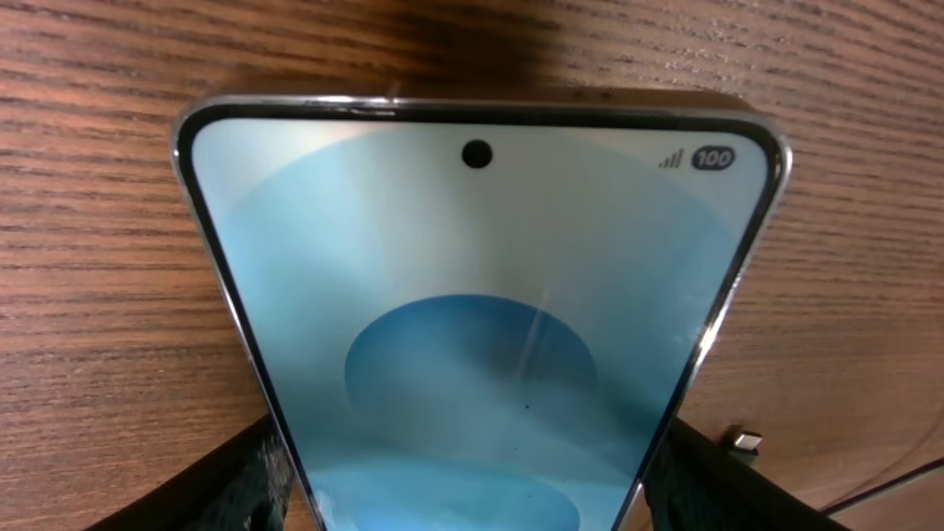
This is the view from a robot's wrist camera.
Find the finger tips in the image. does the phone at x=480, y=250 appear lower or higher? higher
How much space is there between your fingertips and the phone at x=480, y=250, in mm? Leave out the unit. 49
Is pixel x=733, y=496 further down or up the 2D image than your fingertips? down
